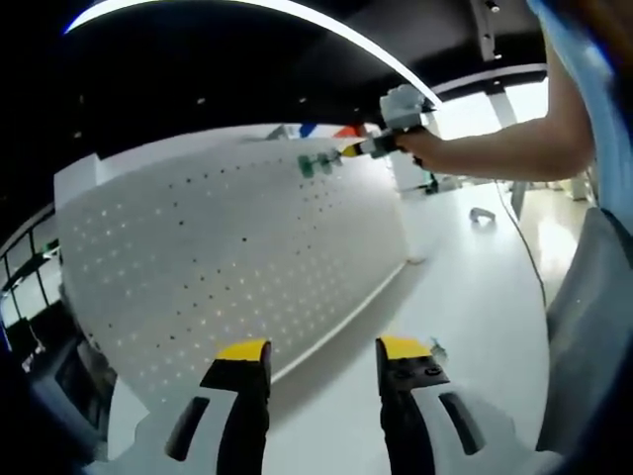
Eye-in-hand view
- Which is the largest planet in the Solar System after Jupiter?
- Saturn
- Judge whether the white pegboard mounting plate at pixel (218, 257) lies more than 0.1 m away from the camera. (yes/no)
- Yes
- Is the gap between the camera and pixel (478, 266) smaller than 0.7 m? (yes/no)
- Yes
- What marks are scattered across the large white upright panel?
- Small round holes
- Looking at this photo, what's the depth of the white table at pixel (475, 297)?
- 0.312 m
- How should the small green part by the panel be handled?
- Grip it gently but firmly, and keep it steady so it doesn't knock against the panel.
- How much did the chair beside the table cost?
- Can't tell from the photo
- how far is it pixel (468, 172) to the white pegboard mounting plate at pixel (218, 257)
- 0.385 m
